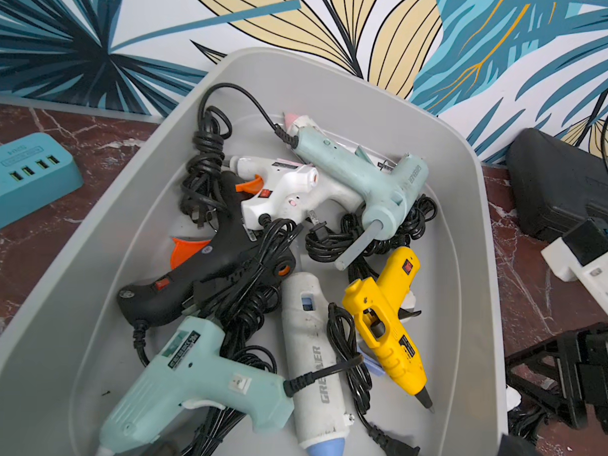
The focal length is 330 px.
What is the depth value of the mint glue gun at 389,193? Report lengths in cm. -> Approximately 35.9 centimeters.
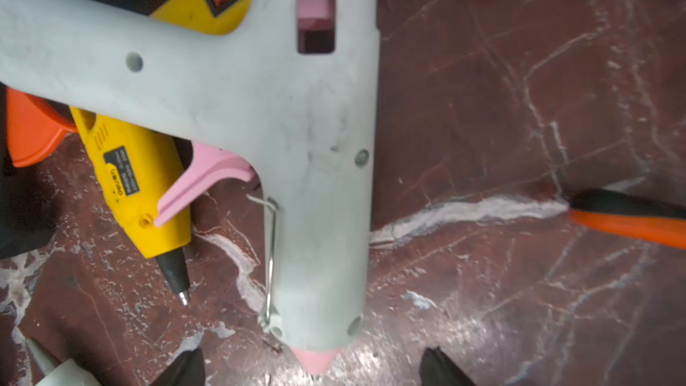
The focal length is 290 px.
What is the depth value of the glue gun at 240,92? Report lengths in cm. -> Approximately 9.6 centimeters.
